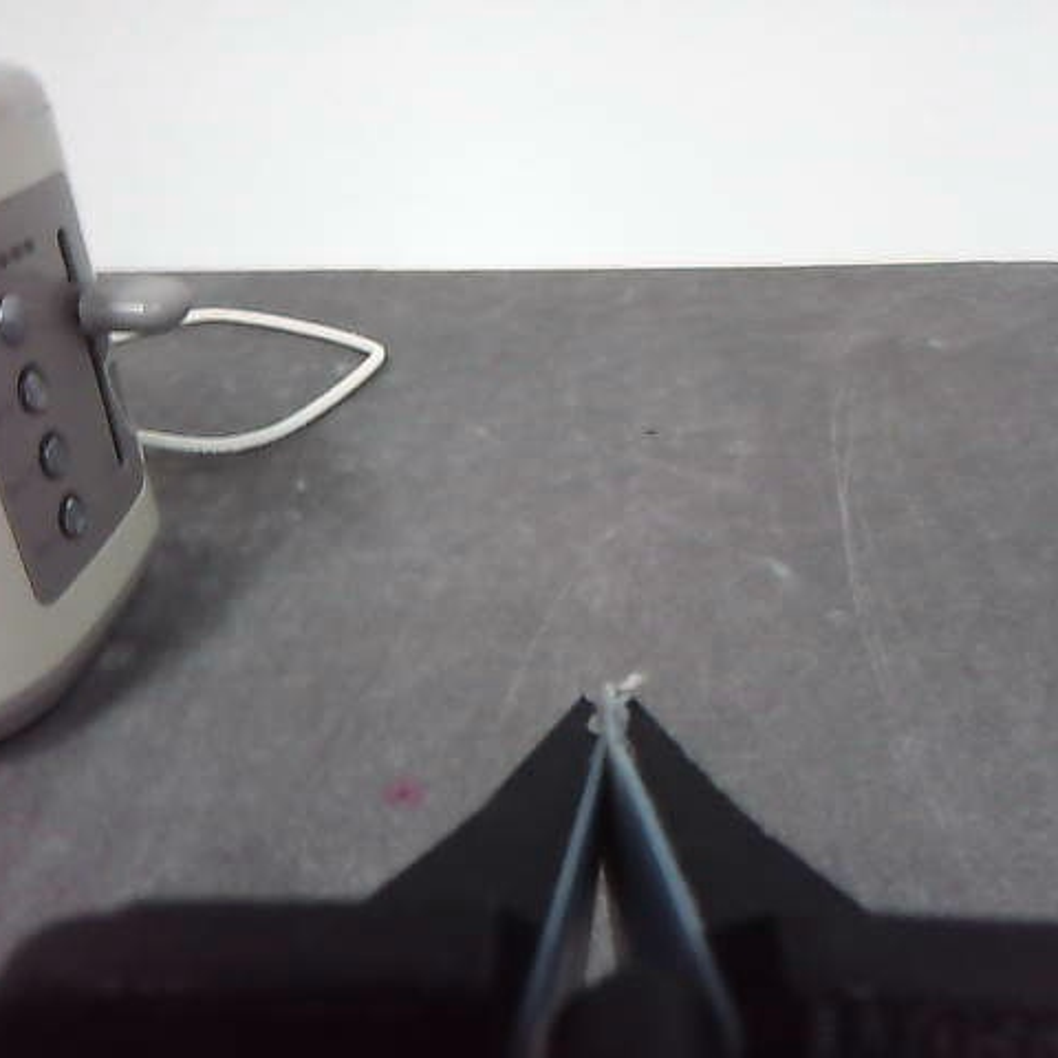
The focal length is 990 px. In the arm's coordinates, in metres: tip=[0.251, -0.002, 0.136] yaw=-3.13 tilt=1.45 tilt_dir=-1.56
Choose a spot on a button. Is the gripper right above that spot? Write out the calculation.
Button: at (12, 318)
Spot straight below the gripper: below the picture
Gap right in the picture ≈ -0.167 m
Gap up in the picture ≈ 0.163 m
Picture right, in the arm's axes = (cos(yaw), sin(yaw)) = (cos(-3.13), sin(-3.13)) = (-1.000, -0.012)
Picture up, in the arm's axes = (-sin(yaw), cos(yaw)) = (0.012, -1.000)
Move = gap right × picture right + gap up × picture up = -0.167 × (-1.000, -0.012) + 0.163 × (0.012, -1.000) = (0.169, -0.161) m
Goal = tip + move = (0.251, -0.002) + (0.169, -0.161) = (0.420, -0.163) m
Distance to move = √(0.169² + (-0.161)²) = 0.233 m
Lined up (within 0.02 m)? 0.233 ≥ 0.02, so no
